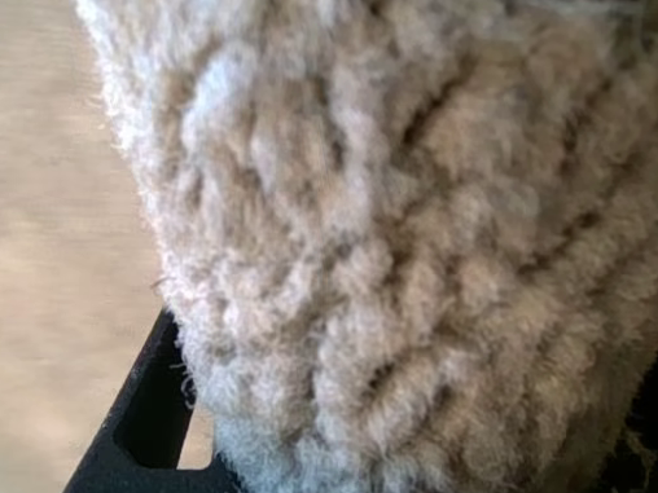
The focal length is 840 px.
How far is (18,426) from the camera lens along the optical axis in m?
0.64

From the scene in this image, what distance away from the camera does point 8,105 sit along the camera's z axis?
369mm

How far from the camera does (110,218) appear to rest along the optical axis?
1.278 ft

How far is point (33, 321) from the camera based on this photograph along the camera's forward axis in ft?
1.64

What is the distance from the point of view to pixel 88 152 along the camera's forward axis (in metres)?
0.36
